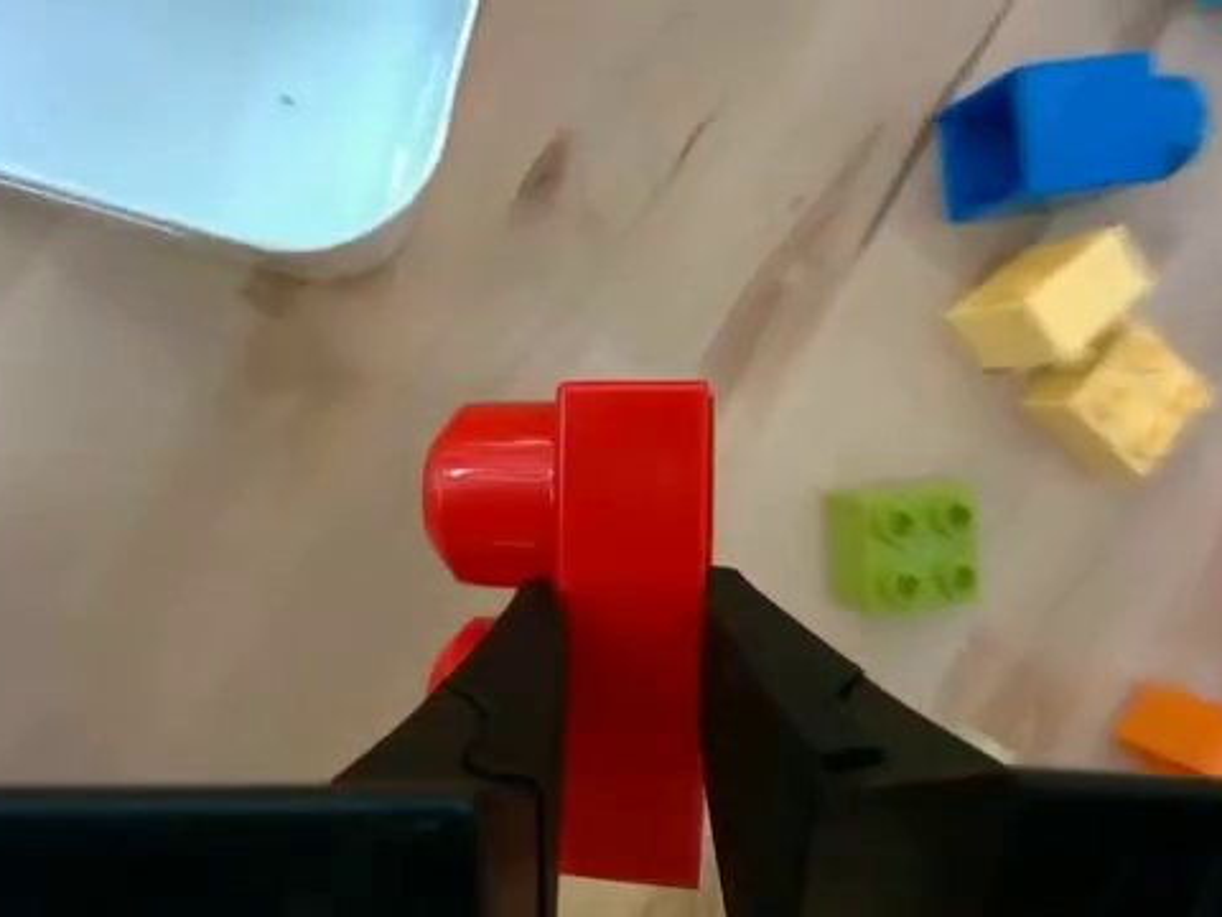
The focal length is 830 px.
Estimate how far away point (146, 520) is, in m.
0.20
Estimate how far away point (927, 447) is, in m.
0.23
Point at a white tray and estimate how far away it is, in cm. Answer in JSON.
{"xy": [225, 118], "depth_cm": 19.9}
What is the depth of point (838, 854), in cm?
5.5
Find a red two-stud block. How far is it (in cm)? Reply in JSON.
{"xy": [566, 487], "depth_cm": 10.3}
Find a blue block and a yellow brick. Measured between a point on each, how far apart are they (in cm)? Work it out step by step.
Blue block: pixel (1080, 126), depth ≈ 20.1 cm
Yellow brick: pixel (1029, 319), depth ≈ 20.4 cm
Difference across the image ≈ 4.9 cm
Depth difference = 20.4 - 20.1 = 0.3 cm
Total distance = √(difference across the image² + depth difference²) = √(4.9² + 0.3²) = 4.9 cm
